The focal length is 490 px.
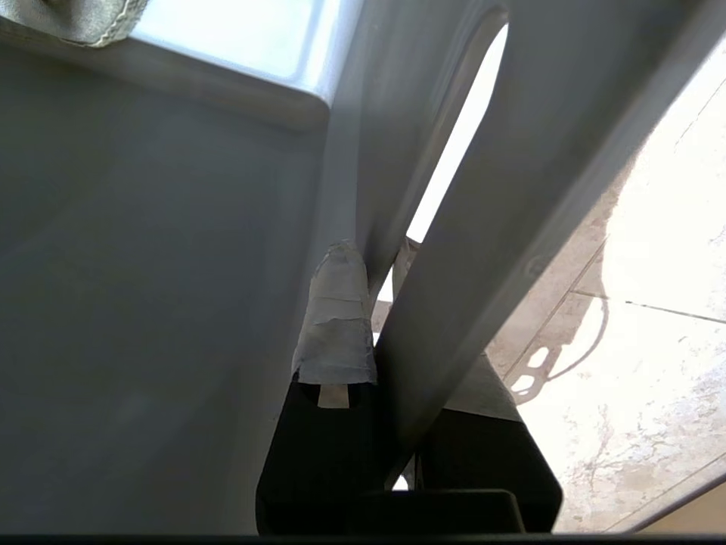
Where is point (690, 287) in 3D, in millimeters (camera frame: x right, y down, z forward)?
(286, 13, 436)

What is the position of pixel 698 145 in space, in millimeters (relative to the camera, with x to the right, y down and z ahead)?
(237, -90, 354)

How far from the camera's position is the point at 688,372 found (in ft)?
1.671

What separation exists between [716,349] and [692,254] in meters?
0.134

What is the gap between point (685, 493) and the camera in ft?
2.199

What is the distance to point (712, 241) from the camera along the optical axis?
1.329ft

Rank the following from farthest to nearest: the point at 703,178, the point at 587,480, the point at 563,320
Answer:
the point at 587,480 > the point at 563,320 > the point at 703,178

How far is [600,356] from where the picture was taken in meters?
0.499

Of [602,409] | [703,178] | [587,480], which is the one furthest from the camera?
[587,480]

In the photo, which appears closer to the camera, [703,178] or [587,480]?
[703,178]

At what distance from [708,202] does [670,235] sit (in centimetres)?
3.5

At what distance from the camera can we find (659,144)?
1.161ft

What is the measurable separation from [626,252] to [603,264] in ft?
0.066

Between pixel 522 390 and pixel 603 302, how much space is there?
0.463ft

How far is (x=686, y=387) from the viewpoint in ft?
1.725

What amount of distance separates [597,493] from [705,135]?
52.8cm

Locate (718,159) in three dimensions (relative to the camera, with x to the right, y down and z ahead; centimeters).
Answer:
(25.6, -8.1, 36.0)

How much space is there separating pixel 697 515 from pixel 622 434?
209 millimetres

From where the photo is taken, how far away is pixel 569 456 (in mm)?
623

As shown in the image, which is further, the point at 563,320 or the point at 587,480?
the point at 587,480

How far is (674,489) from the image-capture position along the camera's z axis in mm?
666

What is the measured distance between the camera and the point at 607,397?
0.540m
